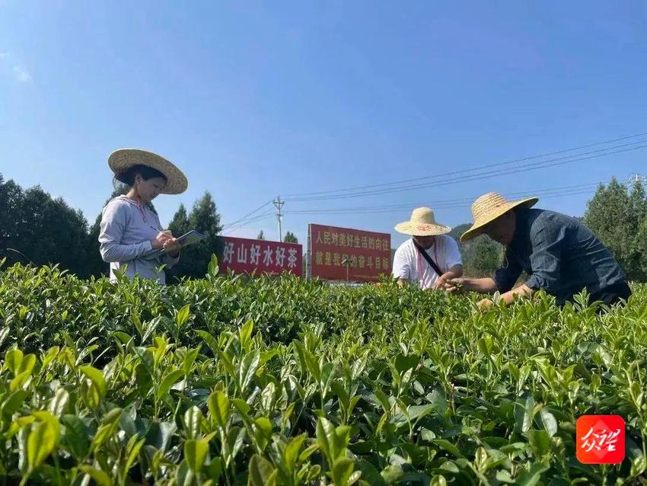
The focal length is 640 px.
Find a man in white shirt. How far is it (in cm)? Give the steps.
Location: (426, 252)
Opposite edges: (417, 208), (434, 288)
Apparent span = √((434 − 417)² + (288 − 208)²) = 82 px
Real span ≈ 51.9 cm
Depth = focal length × real span / apparent span = 640 × 51.9 / 82 = 405.1 cm
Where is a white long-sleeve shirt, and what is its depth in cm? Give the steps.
Location: (131, 239)
Opposite edges: (111, 199), (163, 284)
Apparent span = √((163 − 111)² + (284 − 199)²) = 100 px
Real span ≈ 50.6 cm
Depth = focal length × real span / apparent span = 640 × 50.6 / 100 = 323.8 cm
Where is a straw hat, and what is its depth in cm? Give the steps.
Location: (151, 161)
Opposite edges: (111, 153), (188, 183)
Apparent span = √((188 − 111)² + (183 − 153)²) = 83 px
Real span ≈ 48.0 cm
Depth = focal length × real span / apparent span = 640 × 48.0 / 83 = 370.1 cm
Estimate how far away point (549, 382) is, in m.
1.68
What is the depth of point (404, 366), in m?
1.67
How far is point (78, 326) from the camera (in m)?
2.24
